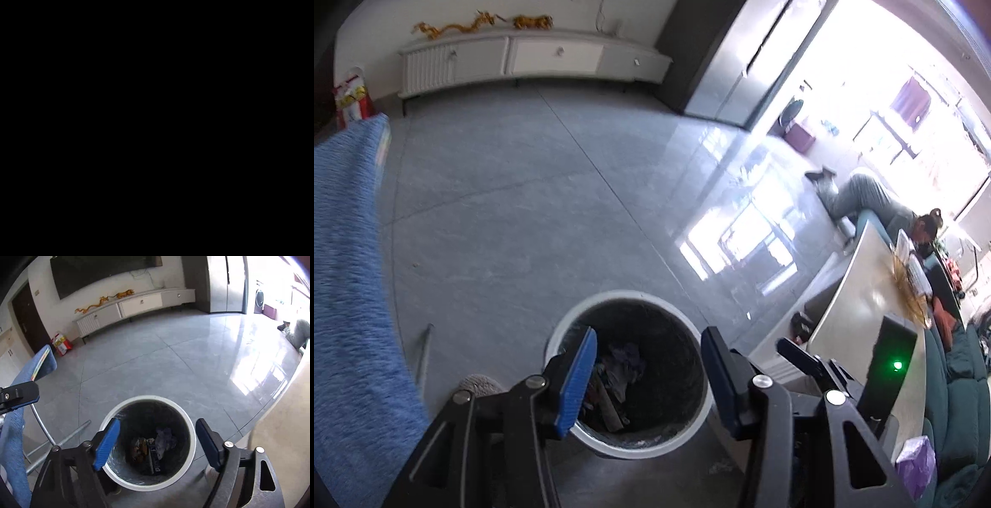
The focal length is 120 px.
What's the depth to the red-and-white bag at (61, 345), in m? Roughly is fine.
Answer:
1.24 m
how far the grey tiled floor at (155, 356) from the trash at (153, 448)
Measure in m. Roughly is fine.
Answer:
0.65 m
Estimate depth: the trash at (153, 448). Measure in m. Roughly is fine.
Answer:
0.38 m
Of the grey tiled floor at (155, 356) and the long white cabinet at (135, 308), which lies nearer to the camera?
Answer:
the grey tiled floor
camera to the spot at pixel (228, 385) distance pls
Measure in m. Roughly is fine.
Answer:
0.61 m
What distance is the spot at pixel (155, 304) from the camera at, in m? Roughly is fine.
Answer:
1.36 m
